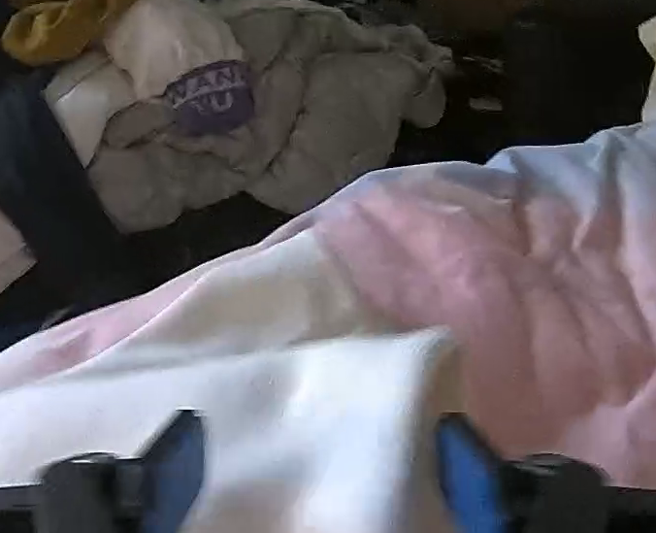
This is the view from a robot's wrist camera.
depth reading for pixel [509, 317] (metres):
0.320
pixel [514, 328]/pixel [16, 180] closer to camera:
pixel [514, 328]
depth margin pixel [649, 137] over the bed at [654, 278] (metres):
0.090
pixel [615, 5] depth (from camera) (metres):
0.822
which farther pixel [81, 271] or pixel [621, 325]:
pixel [81, 271]
